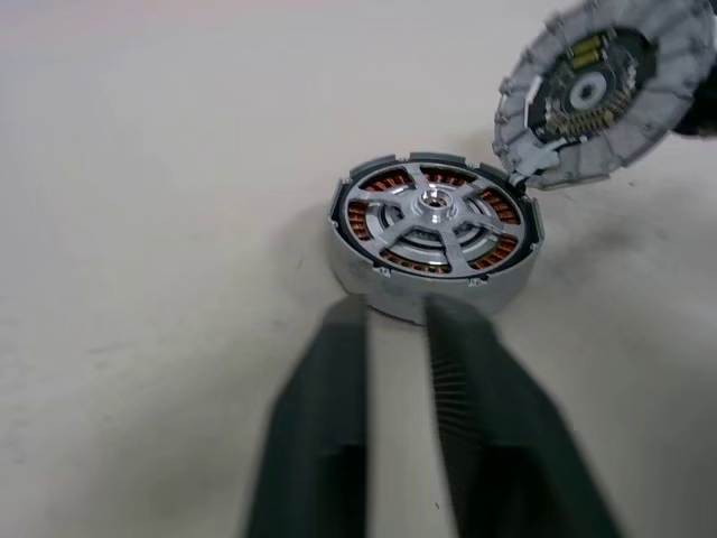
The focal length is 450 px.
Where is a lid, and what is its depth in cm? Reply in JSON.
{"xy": [611, 75], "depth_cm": 16.1}
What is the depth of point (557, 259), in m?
0.194
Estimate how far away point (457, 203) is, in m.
0.186
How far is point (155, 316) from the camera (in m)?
0.165
